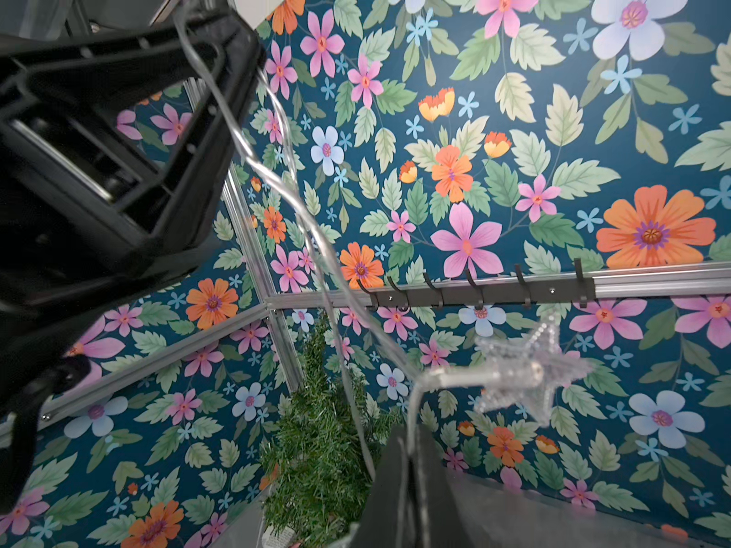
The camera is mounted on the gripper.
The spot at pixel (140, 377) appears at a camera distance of 26.7 inches.
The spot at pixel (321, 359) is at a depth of 17.2 inches.
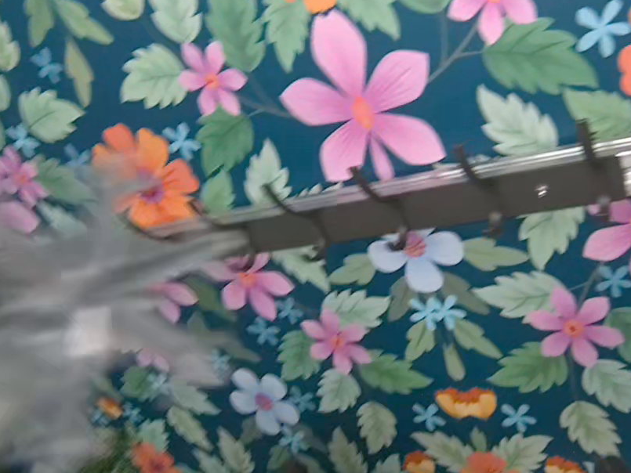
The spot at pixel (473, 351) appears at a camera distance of 18.7 inches.
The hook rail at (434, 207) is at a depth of 14.7 inches.
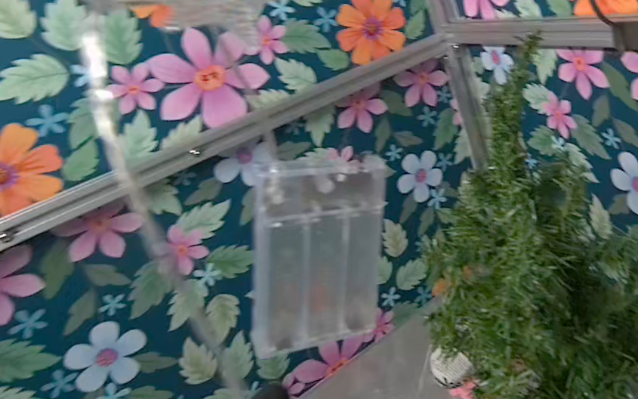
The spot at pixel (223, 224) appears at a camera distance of 33.5 inches.
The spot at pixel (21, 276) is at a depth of 31.1 inches.
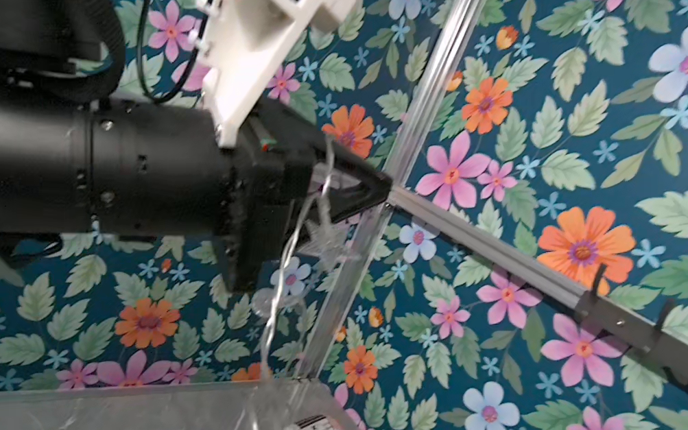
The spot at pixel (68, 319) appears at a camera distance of 24.6 inches.
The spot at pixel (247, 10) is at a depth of 7.9 inches.
